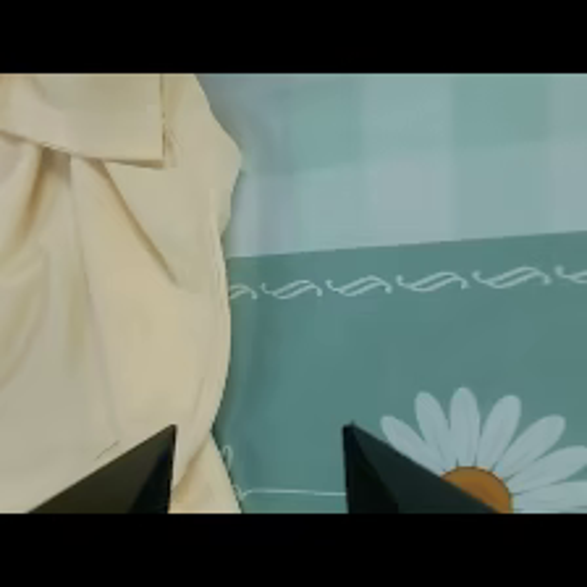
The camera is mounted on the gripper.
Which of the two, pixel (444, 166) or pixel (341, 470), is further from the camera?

pixel (341, 470)

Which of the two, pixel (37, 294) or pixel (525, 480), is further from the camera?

pixel (37, 294)

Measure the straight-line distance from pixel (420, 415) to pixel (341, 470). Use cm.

5

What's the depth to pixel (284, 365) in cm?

33

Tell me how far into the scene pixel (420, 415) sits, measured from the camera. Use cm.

32

